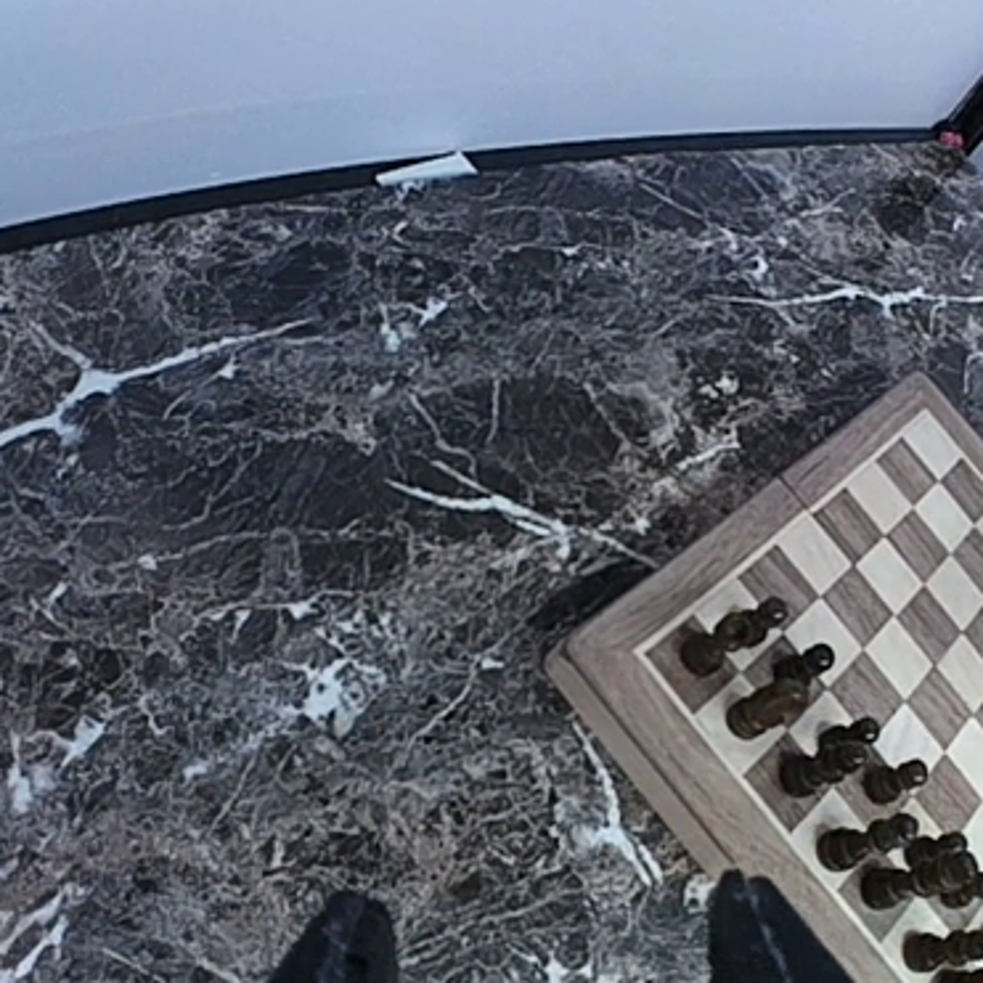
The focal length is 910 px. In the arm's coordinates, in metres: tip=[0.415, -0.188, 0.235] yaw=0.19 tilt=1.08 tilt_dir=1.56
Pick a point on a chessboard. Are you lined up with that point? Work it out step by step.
Chessboard: pixel (907, 557)
Going straight down, the gripper lands at: (326, 975)
Gap right in the image ≈ 0.253 m
Gap up in the image ≈ 0.183 m
Image right, in the arm's axes = (cos(yaw), sin(yaw)) = (cos(0.19), sin(0.19)) = (0.982, 0.189)
Image up, in the arm's axes = (-sin(yaw), cos(yaw)) = (-0.189, 0.982)
Move = gap right × image right + gap up × image up = 0.253 × (0.982, 0.189) + 0.183 × (-0.189, 0.982) = (0.214, 0.228) m
Goal = tip + move = (0.415, -0.188) + (0.214, 0.228) = (0.629, 0.040) m
Distance to move = √(0.214² + 0.228²) = 0.313 m
Lined up (within 0.02 m)? 0.313 ≥ 0.02, so no
